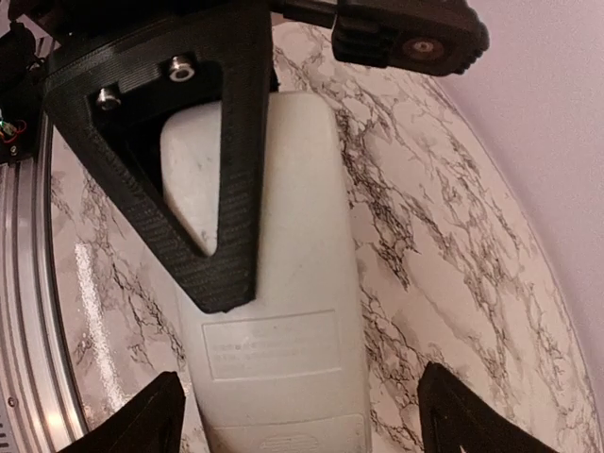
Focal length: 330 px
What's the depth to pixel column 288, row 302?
0.086 meters.
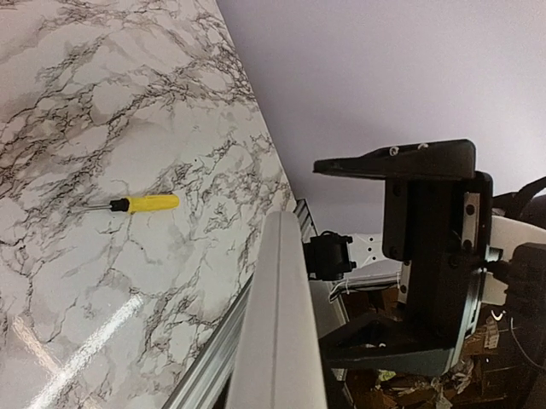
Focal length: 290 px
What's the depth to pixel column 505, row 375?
2.618 meters.
